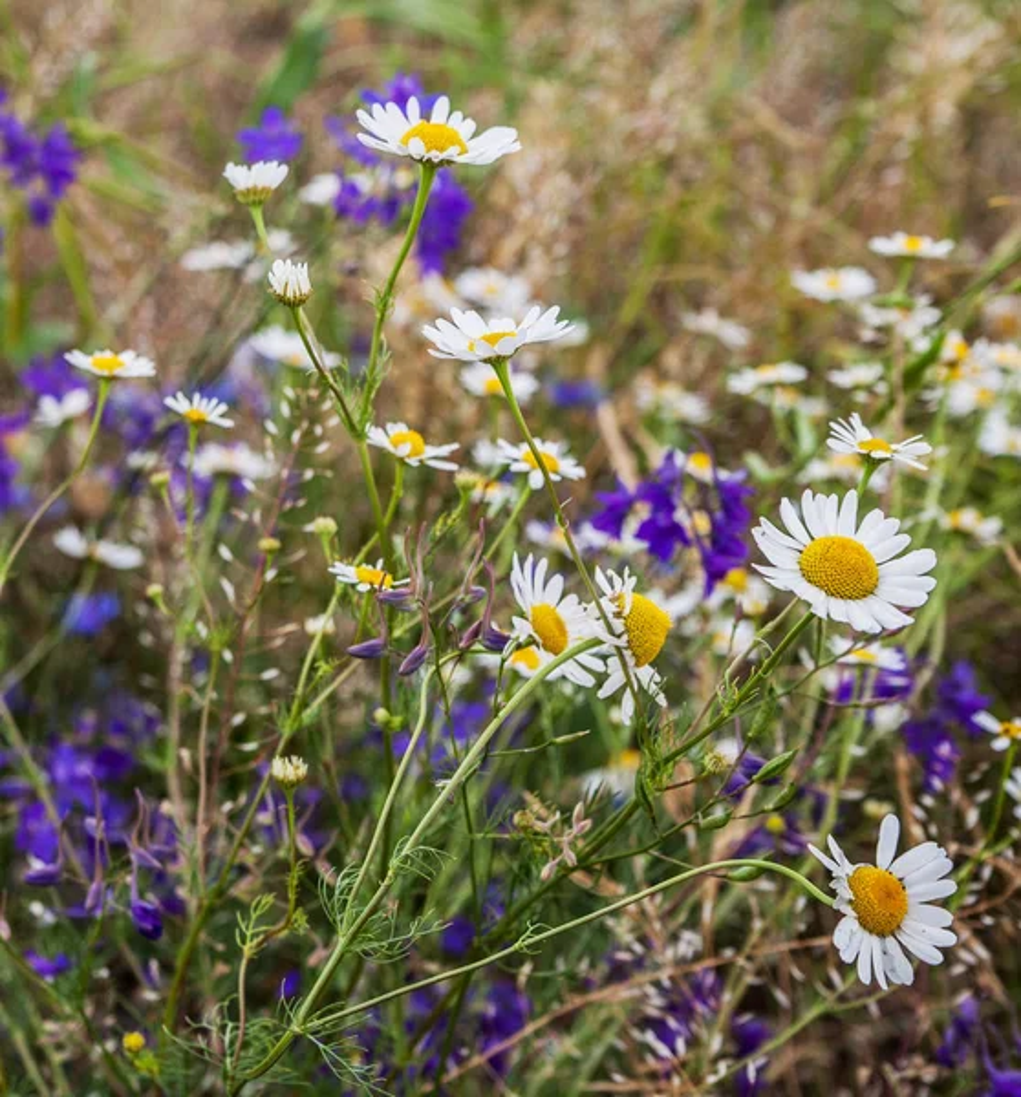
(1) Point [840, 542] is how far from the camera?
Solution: 29.5 centimeters
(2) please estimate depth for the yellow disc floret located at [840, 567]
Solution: 29.1 centimeters
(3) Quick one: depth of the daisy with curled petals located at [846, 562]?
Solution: 29.1 centimeters
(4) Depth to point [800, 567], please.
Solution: 29.1 centimeters
